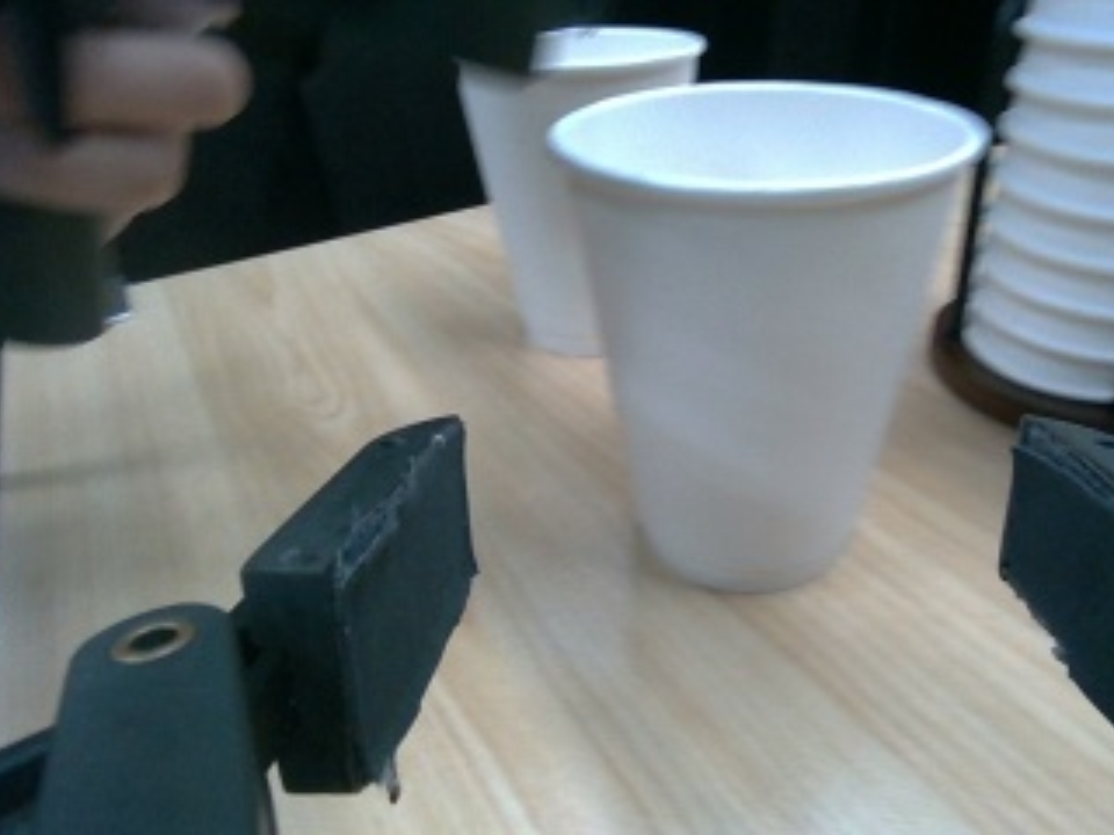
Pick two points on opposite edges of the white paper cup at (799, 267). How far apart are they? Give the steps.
Physical size ≈ 11.2 cm
Endpoints: (756, 84), (857, 511)
Size in pixels = sqrt((857 - 756)^2 + (511 - 84)^2) = 439 px
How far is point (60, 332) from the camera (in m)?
0.152
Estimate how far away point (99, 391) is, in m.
0.289
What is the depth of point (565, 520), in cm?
22.1
